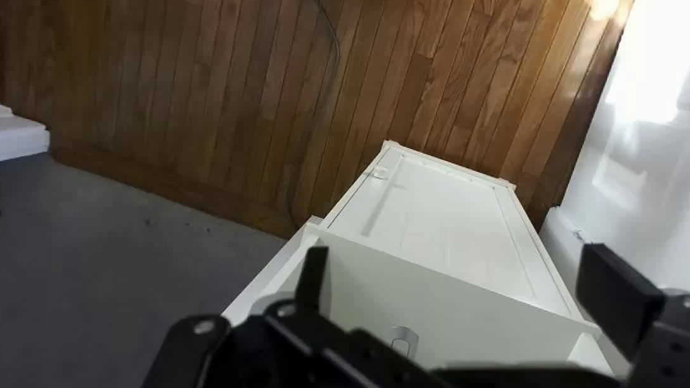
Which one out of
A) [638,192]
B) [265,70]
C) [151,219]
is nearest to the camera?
[638,192]

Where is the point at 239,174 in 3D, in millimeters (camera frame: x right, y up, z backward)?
(-347, 64, -1553)

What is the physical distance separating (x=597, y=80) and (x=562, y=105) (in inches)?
4.19

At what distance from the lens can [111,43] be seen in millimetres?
1541

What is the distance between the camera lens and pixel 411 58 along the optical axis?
1344mm

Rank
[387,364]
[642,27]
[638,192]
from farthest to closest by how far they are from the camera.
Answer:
[642,27], [638,192], [387,364]

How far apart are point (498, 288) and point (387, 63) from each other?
3.087 feet

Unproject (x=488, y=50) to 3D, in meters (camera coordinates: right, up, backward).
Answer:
(0.404, 0.403, -1.295)

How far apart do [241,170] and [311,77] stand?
387mm

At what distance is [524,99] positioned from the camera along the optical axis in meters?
1.30

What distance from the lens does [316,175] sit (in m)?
1.49

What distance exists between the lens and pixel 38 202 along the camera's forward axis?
175.0cm

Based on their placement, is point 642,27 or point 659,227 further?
point 642,27

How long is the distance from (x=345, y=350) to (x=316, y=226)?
52.0 centimetres

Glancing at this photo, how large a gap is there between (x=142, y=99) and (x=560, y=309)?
144.7 centimetres

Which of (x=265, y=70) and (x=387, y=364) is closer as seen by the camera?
(x=387, y=364)

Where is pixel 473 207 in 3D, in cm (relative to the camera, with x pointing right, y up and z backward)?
(25.7, -2.7, -91.3)

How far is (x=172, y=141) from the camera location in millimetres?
1581

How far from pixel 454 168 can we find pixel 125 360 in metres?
1.42

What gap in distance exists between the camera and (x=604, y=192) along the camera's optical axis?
3.346ft

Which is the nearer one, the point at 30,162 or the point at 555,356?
the point at 555,356

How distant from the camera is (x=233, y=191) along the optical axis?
157.5 centimetres

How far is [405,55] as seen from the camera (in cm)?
134.5
